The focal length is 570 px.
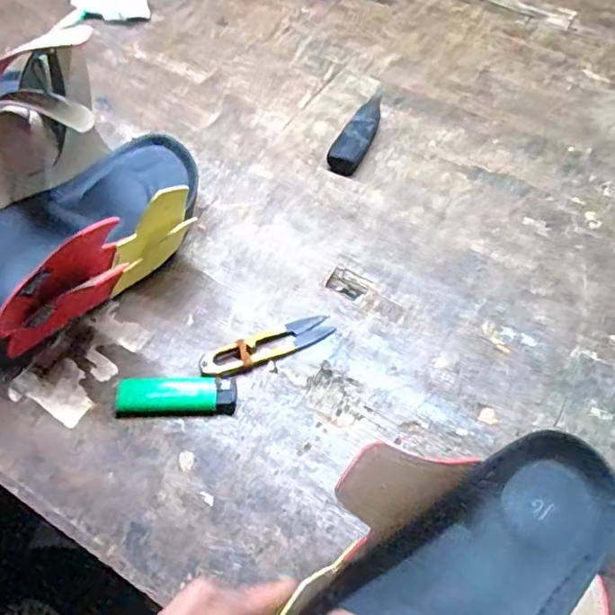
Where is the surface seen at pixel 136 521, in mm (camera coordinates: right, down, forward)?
(-105, 131, 352)

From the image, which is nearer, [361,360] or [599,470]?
[599,470]

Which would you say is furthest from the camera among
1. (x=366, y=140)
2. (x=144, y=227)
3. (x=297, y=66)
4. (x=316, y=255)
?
(x=297, y=66)

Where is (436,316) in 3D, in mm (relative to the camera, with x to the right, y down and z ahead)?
(100, 7, 444)

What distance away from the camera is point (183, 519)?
1.159ft

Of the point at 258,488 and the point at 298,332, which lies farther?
the point at 298,332

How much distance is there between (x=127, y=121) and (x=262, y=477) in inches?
14.78

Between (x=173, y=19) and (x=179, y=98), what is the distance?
0.452 feet

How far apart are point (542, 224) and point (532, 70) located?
21.7cm

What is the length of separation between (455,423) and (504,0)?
550mm

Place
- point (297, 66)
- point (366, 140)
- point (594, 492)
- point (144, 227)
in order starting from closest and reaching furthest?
point (594, 492) → point (144, 227) → point (366, 140) → point (297, 66)

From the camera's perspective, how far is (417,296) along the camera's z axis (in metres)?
0.454

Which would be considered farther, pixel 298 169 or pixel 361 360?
pixel 298 169

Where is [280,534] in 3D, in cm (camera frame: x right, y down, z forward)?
(-1.7, 13.9, 35.1)

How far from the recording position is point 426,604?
0.322 meters

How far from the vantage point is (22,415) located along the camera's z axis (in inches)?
15.37

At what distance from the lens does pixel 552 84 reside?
600 millimetres

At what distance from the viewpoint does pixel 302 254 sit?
472 mm

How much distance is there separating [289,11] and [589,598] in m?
0.638

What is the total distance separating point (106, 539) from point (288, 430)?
0.130 metres

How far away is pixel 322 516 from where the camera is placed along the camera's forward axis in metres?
0.358

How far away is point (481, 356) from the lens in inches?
16.77

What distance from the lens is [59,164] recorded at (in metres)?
0.440
